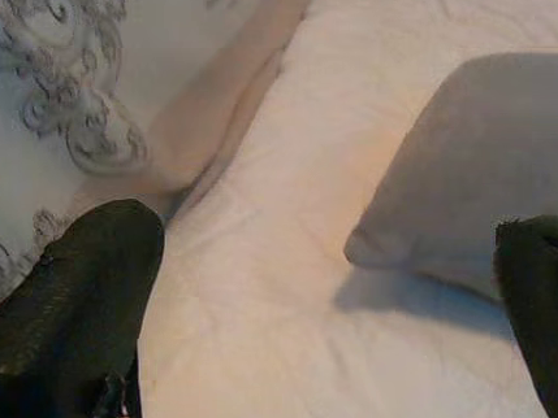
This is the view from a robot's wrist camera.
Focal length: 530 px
(1) If you measured straight from pixel (24, 109) to the pillow at (541, 142) with a ruler, what would you get (cm)?
Solution: The actual distance between pixel (24, 109) and the pillow at (541, 142) is close to 30.2cm.
(2) Is the pillow at (541, 142) more than 20cm from where the picture was taken? Reply YES or NO.
Solution: YES.
(3) Can you measure pixel (341, 365) to pixel (380, 316) (cm)?
Solution: From pixel (341, 365) to pixel (380, 316) it is 4.8cm.
(4) Using depth, how far is pixel (233, 174) from pixel (185, 104) (cm)?
Solution: The segment joining pixel (233, 174) and pixel (185, 104) has a length of 8.1cm.
